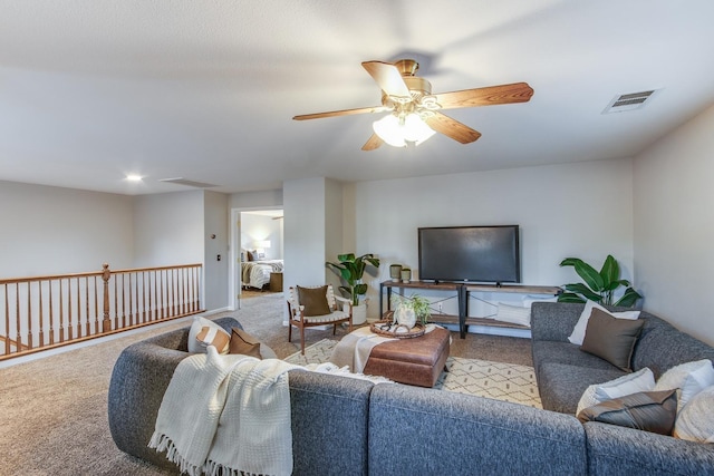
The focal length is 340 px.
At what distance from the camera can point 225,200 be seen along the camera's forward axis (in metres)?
6.73

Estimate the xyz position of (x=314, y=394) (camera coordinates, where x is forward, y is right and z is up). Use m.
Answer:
(1.42, -0.18, -0.66)

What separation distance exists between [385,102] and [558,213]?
3588 mm

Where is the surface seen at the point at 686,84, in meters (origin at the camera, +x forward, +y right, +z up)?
(2.16, 2.12, 0.99)

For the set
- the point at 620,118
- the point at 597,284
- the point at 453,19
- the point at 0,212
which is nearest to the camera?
the point at 453,19

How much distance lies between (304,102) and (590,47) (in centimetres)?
171

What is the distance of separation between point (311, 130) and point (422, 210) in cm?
270

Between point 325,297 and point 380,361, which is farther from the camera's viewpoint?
point 325,297

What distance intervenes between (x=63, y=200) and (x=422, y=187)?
6.29m

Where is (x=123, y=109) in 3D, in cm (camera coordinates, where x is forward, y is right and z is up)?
(252, -175, 96)

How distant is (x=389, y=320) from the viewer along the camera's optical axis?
3.64 metres

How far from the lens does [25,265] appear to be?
18.2 ft

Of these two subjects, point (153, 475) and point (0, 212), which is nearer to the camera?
point (153, 475)

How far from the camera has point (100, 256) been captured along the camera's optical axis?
6.55 metres

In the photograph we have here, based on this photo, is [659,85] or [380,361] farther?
[380,361]

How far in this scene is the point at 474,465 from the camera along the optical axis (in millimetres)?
1170

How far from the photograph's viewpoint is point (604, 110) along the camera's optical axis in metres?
2.61

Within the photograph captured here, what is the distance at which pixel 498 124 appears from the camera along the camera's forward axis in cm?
292

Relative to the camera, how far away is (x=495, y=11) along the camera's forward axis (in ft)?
4.82

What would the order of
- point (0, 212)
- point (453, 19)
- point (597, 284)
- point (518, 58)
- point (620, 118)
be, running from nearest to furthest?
point (453, 19)
point (518, 58)
point (620, 118)
point (597, 284)
point (0, 212)

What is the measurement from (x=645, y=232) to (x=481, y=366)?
2.36 metres

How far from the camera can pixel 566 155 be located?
401 centimetres

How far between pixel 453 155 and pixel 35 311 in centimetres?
725
